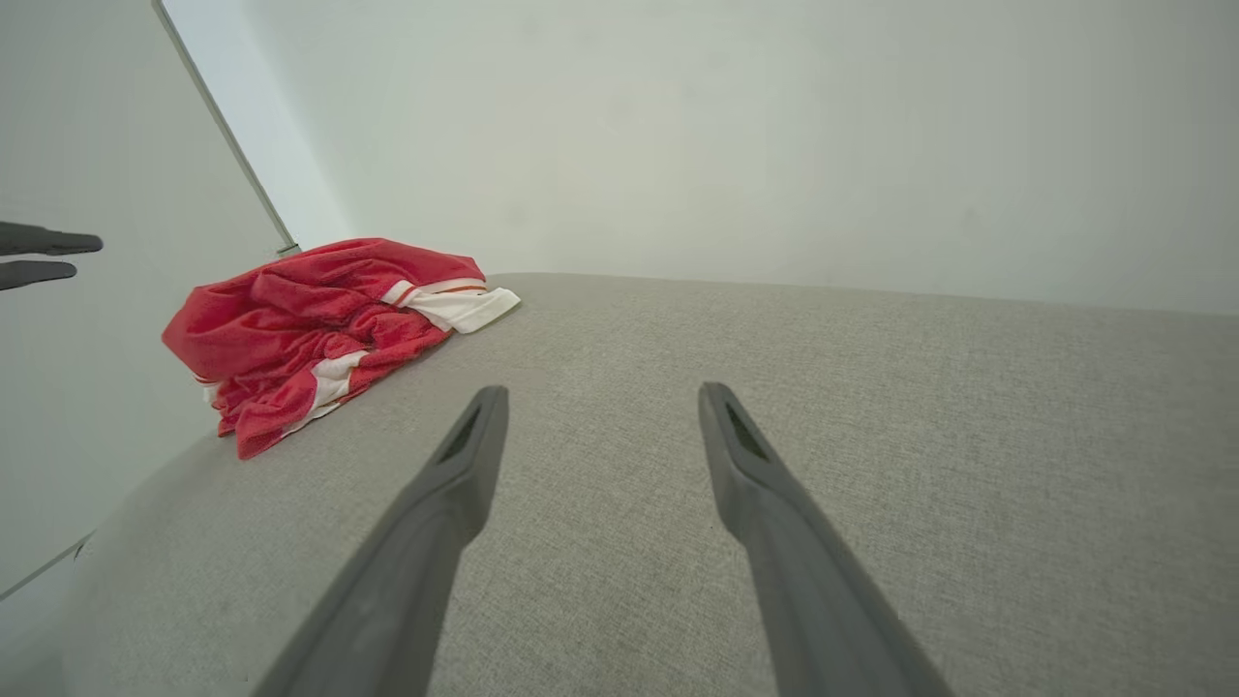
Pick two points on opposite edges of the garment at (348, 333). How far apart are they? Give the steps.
Physical span ≈ 11.4 cm
Edges: (302, 252), (376, 382)
Span in pixels = √((376 − 302)² + (382 − 252)²) = 150 px
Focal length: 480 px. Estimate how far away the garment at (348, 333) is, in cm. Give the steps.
Distance = focal length × physical span ÷ span in pixels = 480 × 11.4 ÷ 150 = 36.5 cm
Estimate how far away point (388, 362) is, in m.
0.385
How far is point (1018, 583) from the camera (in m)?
0.150
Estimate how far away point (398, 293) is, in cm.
39.5
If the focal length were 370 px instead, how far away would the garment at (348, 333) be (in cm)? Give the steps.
Distance = focal length × physical span ÷ span in pixels = 370 × 11.4 ÷ 150 = 28.1 cm
